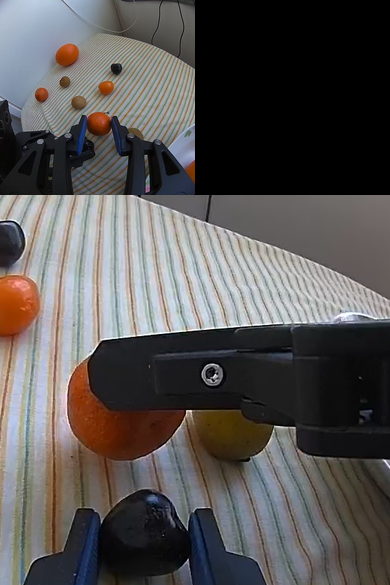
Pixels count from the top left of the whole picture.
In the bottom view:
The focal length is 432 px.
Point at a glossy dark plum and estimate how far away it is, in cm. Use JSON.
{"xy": [145, 534], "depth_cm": 11.1}
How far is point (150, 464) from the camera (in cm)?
15.4
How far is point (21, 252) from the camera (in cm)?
20.0
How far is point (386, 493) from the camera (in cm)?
18.7
